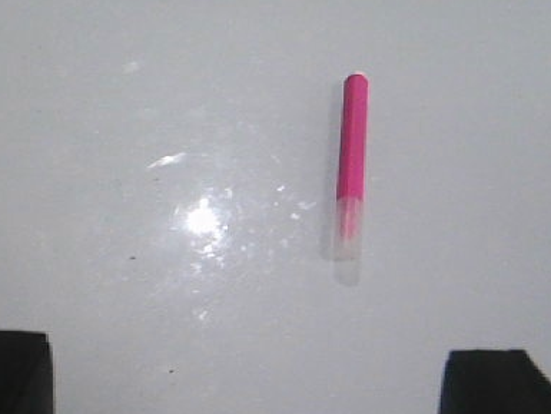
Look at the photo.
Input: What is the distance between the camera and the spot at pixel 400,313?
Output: about 388 millimetres
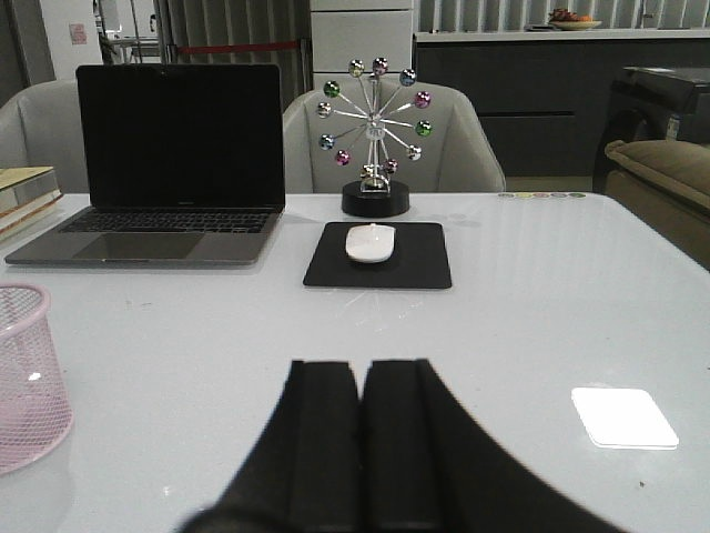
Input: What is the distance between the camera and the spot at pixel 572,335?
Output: about 491 millimetres
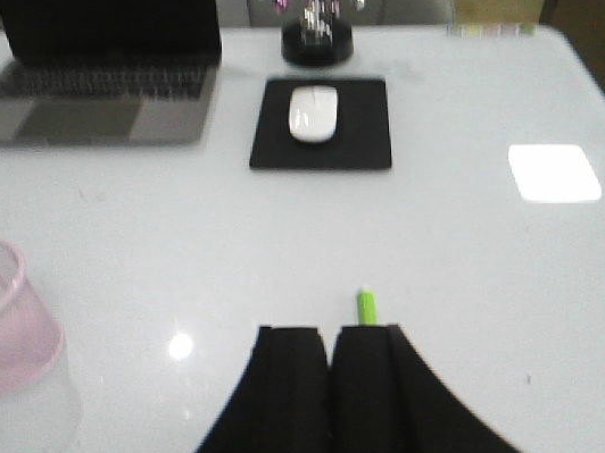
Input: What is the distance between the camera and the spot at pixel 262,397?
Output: about 94 millimetres
